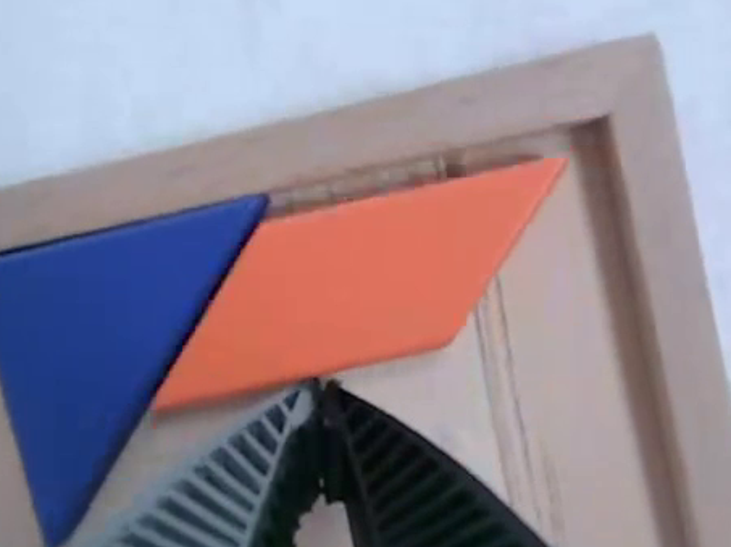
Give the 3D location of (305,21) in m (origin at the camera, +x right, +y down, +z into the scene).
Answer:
(-0.010, -0.041, 0.118)

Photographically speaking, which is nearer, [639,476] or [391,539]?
[391,539]

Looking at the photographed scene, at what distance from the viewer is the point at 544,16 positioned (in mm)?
117

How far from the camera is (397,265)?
0.391 feet

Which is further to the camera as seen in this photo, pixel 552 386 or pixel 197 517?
pixel 552 386

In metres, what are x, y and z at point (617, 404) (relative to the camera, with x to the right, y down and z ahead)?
(0.043, 0.022, 0.126)

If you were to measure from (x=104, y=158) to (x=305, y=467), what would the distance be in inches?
2.35

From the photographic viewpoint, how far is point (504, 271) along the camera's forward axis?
0.402 feet

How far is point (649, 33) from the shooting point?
11.7 centimetres

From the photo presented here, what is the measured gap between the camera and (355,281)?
0.120 metres

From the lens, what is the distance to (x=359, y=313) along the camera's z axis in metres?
0.120

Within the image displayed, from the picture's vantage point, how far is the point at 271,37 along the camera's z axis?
0.387 feet

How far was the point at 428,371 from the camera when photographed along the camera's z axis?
4.94 inches

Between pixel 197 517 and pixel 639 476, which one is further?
pixel 639 476

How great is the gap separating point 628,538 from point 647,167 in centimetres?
6.4

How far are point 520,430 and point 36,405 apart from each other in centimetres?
8.2

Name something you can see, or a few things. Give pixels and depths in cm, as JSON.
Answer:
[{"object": "orange parallelogram", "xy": [355, 284], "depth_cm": 12.0}, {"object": "large blue triangle", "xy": [91, 323], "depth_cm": 12.1}]
